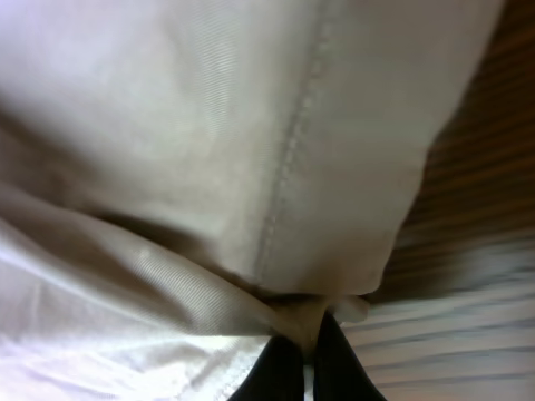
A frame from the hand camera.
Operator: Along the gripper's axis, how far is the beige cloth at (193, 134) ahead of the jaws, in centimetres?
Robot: around 0.9 centimetres
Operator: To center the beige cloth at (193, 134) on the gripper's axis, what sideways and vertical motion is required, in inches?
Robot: left: 1.0 inches / up: 2.0 inches
